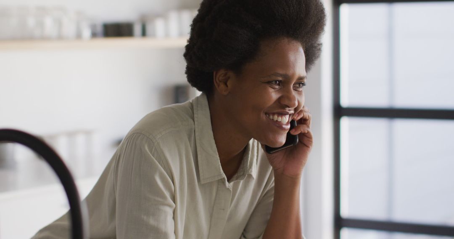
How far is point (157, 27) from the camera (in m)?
2.89
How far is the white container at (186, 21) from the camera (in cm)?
299.0
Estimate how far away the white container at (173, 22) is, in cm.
294.1
